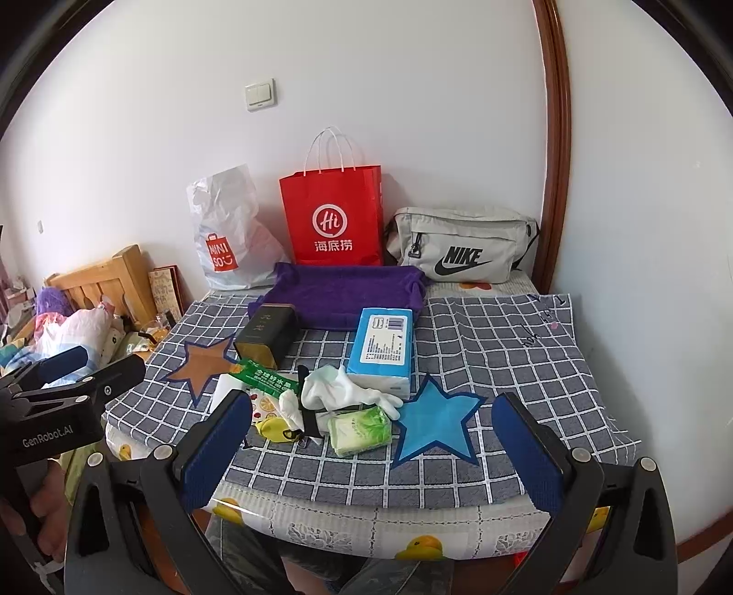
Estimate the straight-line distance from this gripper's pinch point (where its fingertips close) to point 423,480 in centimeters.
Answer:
24.4

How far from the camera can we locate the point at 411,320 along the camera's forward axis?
0.476 metres

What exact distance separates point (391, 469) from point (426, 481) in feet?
0.157

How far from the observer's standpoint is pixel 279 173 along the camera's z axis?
0.694m

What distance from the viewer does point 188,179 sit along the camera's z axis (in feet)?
2.292

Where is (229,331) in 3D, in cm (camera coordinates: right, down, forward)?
(-31.5, 4.4, 56.5)

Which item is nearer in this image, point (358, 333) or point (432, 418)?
point (432, 418)

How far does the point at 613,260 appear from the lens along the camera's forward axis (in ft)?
1.447

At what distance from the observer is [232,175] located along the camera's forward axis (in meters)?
0.524

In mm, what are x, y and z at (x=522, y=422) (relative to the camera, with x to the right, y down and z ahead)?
(51, 38, 82)

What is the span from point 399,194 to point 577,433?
2.238ft

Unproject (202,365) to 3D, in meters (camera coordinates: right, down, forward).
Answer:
(-0.335, 0.106, 0.477)

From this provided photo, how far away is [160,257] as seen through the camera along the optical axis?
0.866m

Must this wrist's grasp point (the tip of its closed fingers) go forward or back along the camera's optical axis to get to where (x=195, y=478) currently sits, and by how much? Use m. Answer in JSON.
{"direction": "back", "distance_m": 0.069}

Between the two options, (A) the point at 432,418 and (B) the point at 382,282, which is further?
(B) the point at 382,282

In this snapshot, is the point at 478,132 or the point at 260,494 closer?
the point at 260,494

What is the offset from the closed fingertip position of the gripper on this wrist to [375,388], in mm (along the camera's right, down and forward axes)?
(4, 74, 269)

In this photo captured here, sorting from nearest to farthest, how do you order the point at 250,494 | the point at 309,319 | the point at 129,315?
1. the point at 250,494
2. the point at 309,319
3. the point at 129,315

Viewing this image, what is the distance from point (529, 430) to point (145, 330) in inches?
49.28

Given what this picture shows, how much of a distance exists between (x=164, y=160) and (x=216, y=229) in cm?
46.2

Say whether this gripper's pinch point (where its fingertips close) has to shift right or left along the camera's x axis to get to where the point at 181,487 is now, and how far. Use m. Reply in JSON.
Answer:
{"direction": "left", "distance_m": 0.055}

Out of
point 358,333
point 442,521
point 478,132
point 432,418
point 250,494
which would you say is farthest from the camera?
point 478,132

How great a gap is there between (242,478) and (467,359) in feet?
1.280

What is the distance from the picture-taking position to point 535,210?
27.26 inches

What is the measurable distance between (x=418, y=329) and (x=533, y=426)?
18.29 inches

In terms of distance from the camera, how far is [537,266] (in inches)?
30.32

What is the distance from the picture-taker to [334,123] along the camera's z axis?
2.006 ft
